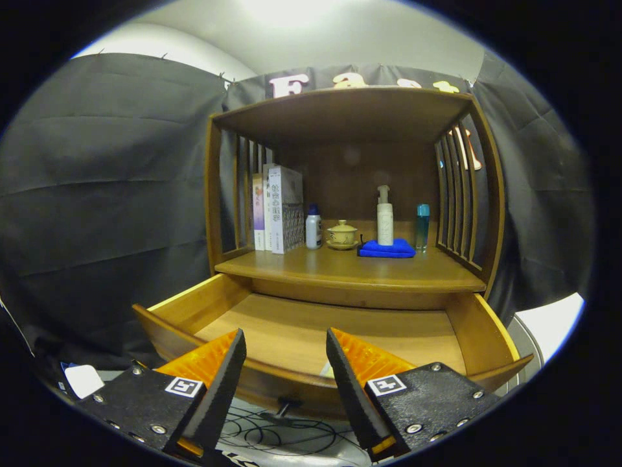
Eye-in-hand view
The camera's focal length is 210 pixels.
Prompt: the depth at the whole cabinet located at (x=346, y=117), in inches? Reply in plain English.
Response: The distance from the camera to the whole cabinet located at (x=346, y=117) is 16.7 inches.

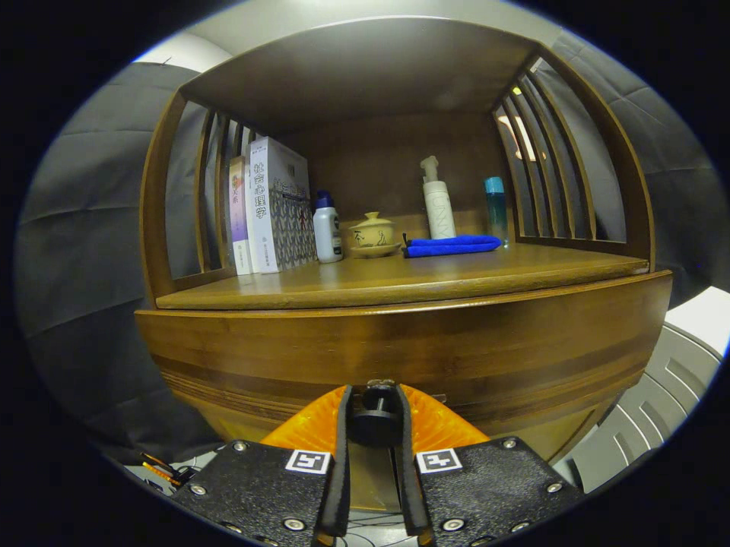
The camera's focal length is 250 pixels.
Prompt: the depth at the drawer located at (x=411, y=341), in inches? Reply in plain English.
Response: The distance from the camera to the drawer located at (x=411, y=341) is 6.0 inches.

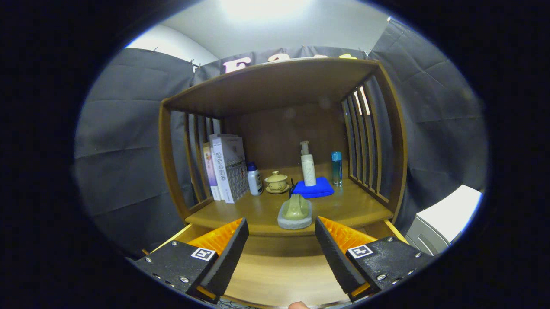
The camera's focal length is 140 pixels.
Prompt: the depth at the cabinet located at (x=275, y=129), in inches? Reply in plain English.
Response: The distance from the camera to the cabinet located at (x=275, y=129) is 23.1 inches.

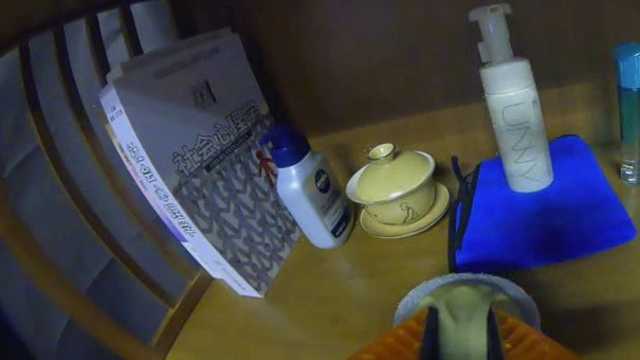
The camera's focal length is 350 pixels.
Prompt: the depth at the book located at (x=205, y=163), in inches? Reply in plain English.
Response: The distance from the camera to the book located at (x=205, y=163) is 11.7 inches.

